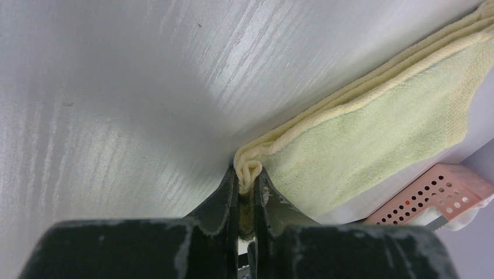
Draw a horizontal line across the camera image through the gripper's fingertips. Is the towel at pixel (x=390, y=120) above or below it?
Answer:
Above
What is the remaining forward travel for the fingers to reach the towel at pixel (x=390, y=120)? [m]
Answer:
0.034 m
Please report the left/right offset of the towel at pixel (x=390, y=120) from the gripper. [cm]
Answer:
Right by 9.4 cm
